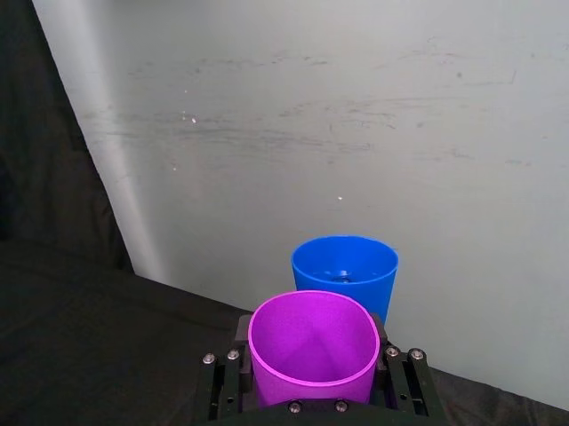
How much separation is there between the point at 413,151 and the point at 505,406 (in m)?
0.368

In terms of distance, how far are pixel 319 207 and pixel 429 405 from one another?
57.4 cm

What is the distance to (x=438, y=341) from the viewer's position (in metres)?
0.684

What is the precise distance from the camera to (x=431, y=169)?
1.818 ft

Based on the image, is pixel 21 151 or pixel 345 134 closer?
pixel 345 134

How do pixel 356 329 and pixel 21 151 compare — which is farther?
pixel 21 151

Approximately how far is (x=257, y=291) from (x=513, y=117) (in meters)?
0.636

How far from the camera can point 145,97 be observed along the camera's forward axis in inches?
30.24

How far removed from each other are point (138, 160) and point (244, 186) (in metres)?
0.311

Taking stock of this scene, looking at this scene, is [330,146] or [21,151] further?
[21,151]

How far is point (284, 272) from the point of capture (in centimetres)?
79.4

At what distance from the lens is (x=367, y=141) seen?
58.3cm

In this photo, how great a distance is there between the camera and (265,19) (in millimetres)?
579

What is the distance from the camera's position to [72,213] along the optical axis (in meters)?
0.805

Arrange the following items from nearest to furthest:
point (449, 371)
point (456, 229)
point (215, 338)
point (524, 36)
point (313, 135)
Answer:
point (215, 338), point (524, 36), point (456, 229), point (313, 135), point (449, 371)

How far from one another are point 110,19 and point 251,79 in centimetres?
35.3

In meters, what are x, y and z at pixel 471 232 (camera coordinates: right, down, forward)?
(0.305, 0.030, 0.565)

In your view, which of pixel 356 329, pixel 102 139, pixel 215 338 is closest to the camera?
pixel 356 329

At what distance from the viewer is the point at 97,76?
80.8 cm

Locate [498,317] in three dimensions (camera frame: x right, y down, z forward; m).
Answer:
(0.374, 0.182, 0.606)

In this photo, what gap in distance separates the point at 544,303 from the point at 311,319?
0.591 m

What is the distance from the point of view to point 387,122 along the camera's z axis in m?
0.556

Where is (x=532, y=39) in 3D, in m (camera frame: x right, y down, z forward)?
(0.312, -0.219, 0.435)
